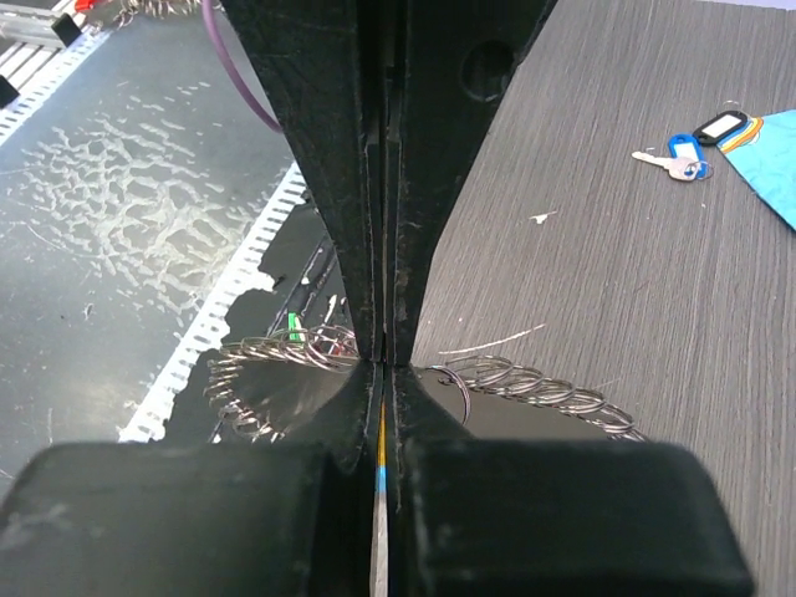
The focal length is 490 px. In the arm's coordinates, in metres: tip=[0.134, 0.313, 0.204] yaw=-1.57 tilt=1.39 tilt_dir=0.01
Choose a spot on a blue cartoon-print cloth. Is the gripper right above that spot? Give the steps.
Blue cartoon-print cloth: at (761, 149)
Where the gripper would land: (384, 362)
Offset right in the image: about 0.297 m
Offset up in the image: about 0.250 m
Image right, in the arm's axes = (cos(yaw), sin(yaw)) = (cos(-1.57), sin(-1.57)) = (0.001, -1.000)
Image up, in the arm's axes = (-sin(yaw), cos(yaw)) = (1.000, 0.001)
Move = offset right * image right + offset up * image up = 0.297 * (0.001, -1.000) + 0.250 * (1.000, 0.001) = (0.250, -0.297) m
Goal = tip + move = (0.134, 0.313) + (0.250, -0.297) = (0.384, 0.016) m
Distance to move = sqrt(0.250^2 + (-0.297)^2) = 0.388 m
Lined up (within 0.02 m)? 0.388 >= 0.02, so no
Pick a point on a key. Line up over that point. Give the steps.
Key: at (680, 168)
Where the gripper would land: (384, 362)
Offset right in the image: about 0.231 m
Offset up in the image: about 0.239 m
Image right, in the arm's axes = (cos(yaw), sin(yaw)) = (cos(-1.57), sin(-1.57)) = (0.001, -1.000)
Image up, in the arm's axes = (-sin(yaw), cos(yaw)) = (1.000, 0.001)
Move = offset right * image right + offset up * image up = 0.231 * (0.001, -1.000) + 0.239 * (1.000, 0.001) = (0.239, -0.231) m
Goal = tip + move = (0.134, 0.313) + (0.239, -0.231) = (0.373, 0.082) m
Distance to move = sqrt(0.239^2 + (-0.231)^2) = 0.332 m
Already lined up (within 0.02 m)? 0.332 >= 0.02, so no
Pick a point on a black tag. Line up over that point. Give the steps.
Black tag: at (728, 121)
Where the gripper would land: (384, 362)
Offset right in the image: about 0.281 m
Offset up in the image: about 0.284 m
Image right, in the arm's axes = (cos(yaw), sin(yaw)) = (cos(-1.57), sin(-1.57)) = (0.001, -1.000)
Image up, in the arm's axes = (-sin(yaw), cos(yaw)) = (1.000, 0.001)
Move = offset right * image right + offset up * image up = 0.281 * (0.001, -1.000) + 0.284 * (1.000, 0.001) = (0.284, -0.281) m
Goal = tip + move = (0.134, 0.313) + (0.284, -0.281) = (0.418, 0.032) m
Distance to move = sqrt(0.284^2 + (-0.281)^2) = 0.400 m
Already lined up (within 0.02 m)? 0.400 >= 0.02, so no
